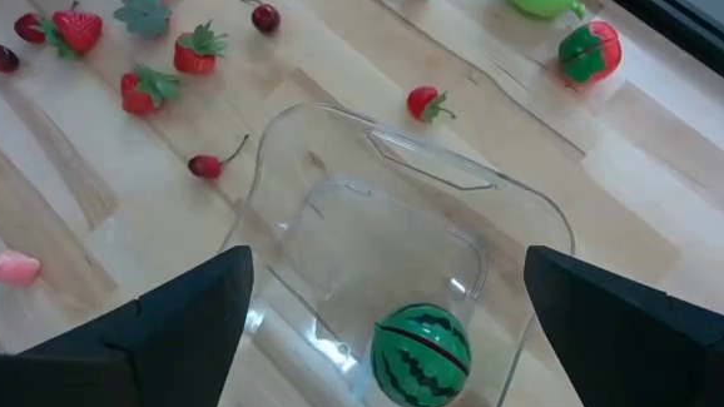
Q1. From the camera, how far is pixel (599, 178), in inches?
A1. 12.3

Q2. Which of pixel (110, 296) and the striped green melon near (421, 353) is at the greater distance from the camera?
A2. pixel (110, 296)

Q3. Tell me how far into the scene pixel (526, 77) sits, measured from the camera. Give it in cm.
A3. 33.1

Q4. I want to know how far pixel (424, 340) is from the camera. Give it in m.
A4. 0.235

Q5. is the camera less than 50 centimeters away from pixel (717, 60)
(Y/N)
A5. Y

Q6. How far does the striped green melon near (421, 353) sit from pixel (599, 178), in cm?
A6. 19.8

